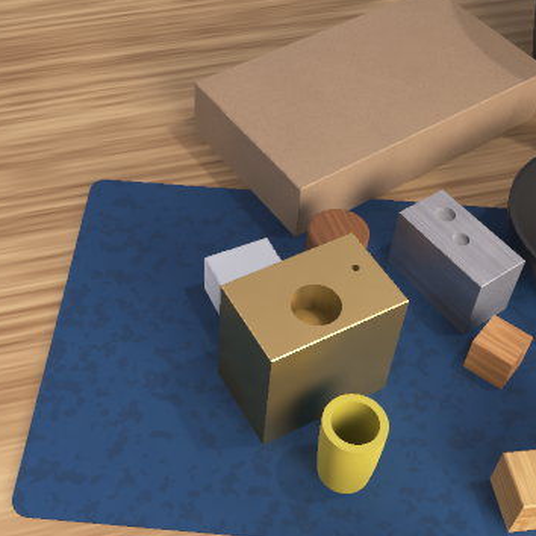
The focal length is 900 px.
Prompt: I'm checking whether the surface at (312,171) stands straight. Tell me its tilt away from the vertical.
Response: around 89°

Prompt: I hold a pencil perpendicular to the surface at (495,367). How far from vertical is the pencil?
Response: around 89°

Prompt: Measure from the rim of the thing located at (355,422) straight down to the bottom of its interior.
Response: around 0.04 m

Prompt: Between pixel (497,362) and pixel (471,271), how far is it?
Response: around 0.05 m

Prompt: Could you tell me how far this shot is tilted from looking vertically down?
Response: around 40°

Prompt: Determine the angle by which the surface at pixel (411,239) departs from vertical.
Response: around 0°

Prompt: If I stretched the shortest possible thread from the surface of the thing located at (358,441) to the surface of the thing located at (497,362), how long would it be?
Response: around 0.08 m

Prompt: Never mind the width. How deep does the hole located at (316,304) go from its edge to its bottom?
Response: around 0.02 m

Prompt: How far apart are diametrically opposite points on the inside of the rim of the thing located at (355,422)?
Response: around 0.02 m

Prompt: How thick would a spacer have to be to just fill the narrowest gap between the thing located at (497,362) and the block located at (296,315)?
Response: around 0.05 m

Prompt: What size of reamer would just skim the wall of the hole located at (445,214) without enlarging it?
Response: around 0.01 m

